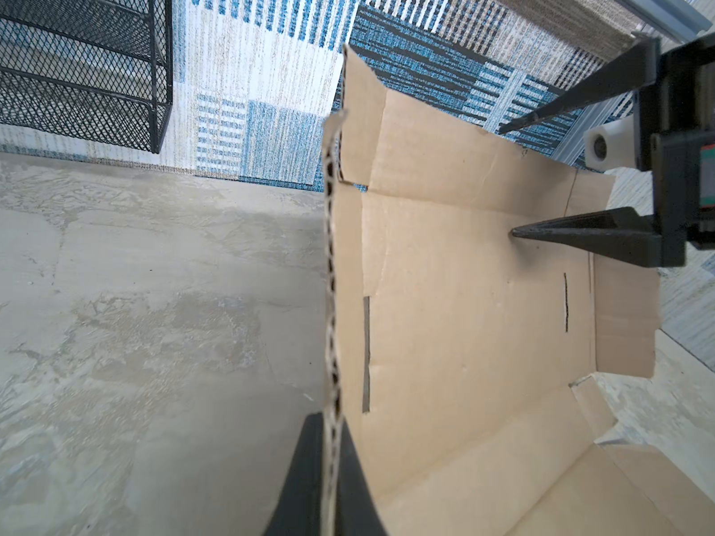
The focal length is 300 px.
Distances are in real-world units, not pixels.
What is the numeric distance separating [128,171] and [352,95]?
0.386 meters

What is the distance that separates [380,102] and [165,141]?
39.9 centimetres

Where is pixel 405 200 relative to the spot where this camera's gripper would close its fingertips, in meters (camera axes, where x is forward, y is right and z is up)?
(0.072, 0.037, 0.083)

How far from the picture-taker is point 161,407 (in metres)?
0.192

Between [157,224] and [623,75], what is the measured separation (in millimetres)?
391

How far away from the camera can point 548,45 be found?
55.6 centimetres

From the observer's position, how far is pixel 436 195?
0.596ft

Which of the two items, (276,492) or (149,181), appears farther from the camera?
(149,181)

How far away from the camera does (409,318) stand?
17.0 centimetres

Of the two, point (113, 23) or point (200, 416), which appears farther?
point (113, 23)

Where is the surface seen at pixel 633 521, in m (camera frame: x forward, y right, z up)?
(0.255, 0.204, -0.176)

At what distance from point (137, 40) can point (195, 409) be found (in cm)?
37.5

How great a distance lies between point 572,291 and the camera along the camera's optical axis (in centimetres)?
29.5

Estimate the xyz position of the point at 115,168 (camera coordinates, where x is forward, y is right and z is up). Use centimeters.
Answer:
(35.4, -31.6, 12.2)

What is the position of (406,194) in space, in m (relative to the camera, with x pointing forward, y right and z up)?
(0.166, 0.026, 0.038)

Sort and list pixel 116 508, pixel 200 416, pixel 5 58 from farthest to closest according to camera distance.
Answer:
pixel 5 58 > pixel 200 416 > pixel 116 508

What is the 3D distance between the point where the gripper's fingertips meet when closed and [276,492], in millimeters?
130

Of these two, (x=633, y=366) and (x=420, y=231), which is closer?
(x=420, y=231)

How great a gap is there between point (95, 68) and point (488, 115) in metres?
0.626

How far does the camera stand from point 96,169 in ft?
1.114

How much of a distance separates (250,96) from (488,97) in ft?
1.418

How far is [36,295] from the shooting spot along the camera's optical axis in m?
0.208

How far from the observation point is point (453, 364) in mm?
193

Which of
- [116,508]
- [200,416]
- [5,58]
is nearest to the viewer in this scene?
[116,508]

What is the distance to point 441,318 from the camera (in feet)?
0.610

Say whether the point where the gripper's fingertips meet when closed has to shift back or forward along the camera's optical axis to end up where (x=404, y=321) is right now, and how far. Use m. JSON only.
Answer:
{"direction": "forward", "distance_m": 0.072}

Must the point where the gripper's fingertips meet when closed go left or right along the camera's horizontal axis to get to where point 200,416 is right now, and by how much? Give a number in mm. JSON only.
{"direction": "left", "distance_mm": 96}
